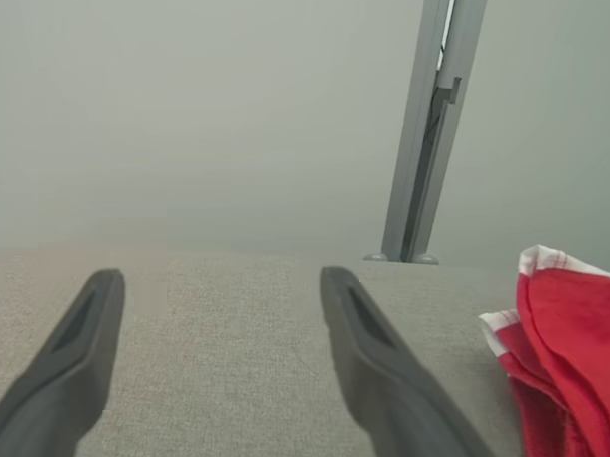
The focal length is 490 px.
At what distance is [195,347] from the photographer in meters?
0.32

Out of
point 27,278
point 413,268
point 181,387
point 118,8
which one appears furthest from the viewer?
point 118,8

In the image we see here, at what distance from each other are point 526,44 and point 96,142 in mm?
585

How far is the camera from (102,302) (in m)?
0.09

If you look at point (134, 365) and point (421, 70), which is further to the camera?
point (421, 70)

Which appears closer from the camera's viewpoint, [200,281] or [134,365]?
[134,365]

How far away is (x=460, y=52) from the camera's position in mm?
672

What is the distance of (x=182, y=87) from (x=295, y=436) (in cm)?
53.2

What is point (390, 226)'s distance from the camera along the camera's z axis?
0.75 metres

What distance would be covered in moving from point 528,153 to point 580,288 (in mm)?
474

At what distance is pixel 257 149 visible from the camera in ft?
2.29

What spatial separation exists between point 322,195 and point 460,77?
234 mm

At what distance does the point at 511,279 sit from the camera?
454 millimetres

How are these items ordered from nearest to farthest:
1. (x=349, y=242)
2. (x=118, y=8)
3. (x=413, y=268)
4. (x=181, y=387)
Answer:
(x=181, y=387), (x=413, y=268), (x=118, y=8), (x=349, y=242)

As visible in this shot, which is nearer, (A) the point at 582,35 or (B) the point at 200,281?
(B) the point at 200,281

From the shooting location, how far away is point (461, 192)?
738mm

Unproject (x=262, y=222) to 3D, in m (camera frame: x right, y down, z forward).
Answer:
(-0.064, -0.009, 0.739)

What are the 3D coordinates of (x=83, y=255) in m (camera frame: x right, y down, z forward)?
(-0.203, 0.024, 0.430)

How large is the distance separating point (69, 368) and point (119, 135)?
0.67 m

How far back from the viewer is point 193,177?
0.71m

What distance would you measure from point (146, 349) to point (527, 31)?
609 millimetres

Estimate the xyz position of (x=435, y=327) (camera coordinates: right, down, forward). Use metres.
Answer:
(0.091, 0.070, 0.362)

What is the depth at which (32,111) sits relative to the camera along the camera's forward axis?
0.66 m
